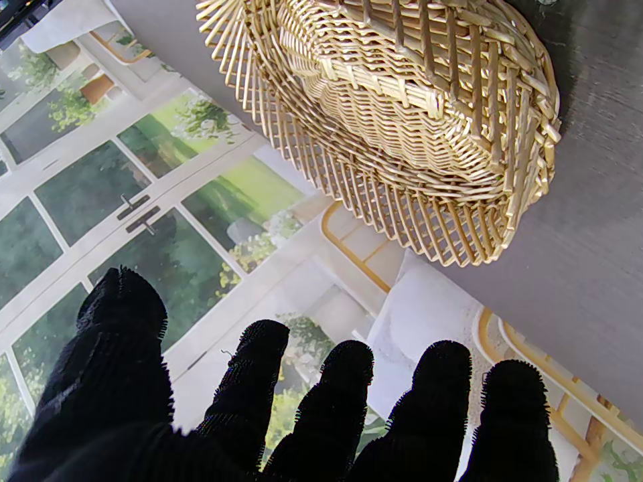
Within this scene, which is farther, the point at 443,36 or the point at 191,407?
the point at 191,407

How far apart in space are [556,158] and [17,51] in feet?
4.123

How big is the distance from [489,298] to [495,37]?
37.8 centimetres

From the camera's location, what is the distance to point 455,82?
0.161 meters

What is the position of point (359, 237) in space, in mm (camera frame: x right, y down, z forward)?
(59, -4, 601)

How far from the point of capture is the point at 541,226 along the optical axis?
0.305 metres

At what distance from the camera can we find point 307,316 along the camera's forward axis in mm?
554

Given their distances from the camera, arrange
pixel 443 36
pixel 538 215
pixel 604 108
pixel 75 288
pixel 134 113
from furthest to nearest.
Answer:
1. pixel 134 113
2. pixel 75 288
3. pixel 538 215
4. pixel 604 108
5. pixel 443 36

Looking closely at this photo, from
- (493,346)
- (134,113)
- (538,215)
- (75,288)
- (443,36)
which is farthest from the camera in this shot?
(134,113)

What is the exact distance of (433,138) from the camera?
29.6 centimetres

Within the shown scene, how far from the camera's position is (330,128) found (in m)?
0.385

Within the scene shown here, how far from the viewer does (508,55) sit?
17.3 cm

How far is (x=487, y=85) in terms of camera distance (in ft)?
0.566

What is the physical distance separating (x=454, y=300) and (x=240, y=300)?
32.1 cm

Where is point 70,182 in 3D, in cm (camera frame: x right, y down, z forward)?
(-51.5, -12.1, 71.0)

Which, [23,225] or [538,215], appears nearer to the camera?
[538,215]

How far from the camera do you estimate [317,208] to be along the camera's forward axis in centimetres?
63.5

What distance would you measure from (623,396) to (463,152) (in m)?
0.339

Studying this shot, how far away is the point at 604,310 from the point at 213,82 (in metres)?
0.693

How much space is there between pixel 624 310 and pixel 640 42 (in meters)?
0.218

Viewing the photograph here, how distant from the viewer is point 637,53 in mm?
172

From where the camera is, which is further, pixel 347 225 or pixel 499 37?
pixel 347 225

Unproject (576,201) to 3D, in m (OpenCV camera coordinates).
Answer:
(0.168, -0.025, 0.259)
